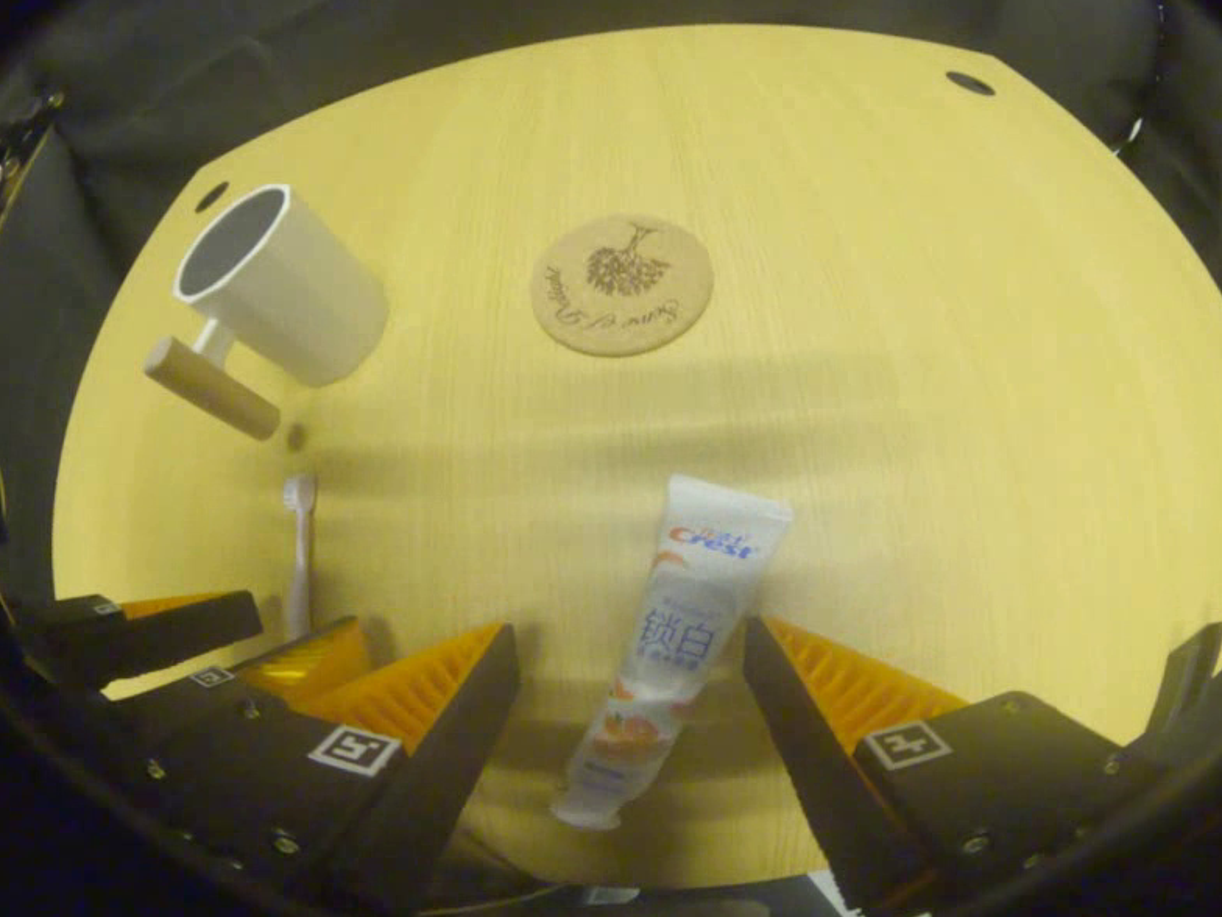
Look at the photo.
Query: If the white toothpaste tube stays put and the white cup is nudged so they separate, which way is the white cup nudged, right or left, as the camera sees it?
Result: left
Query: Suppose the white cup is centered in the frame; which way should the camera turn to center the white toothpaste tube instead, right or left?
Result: right
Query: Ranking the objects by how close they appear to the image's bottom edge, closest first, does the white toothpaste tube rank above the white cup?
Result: yes
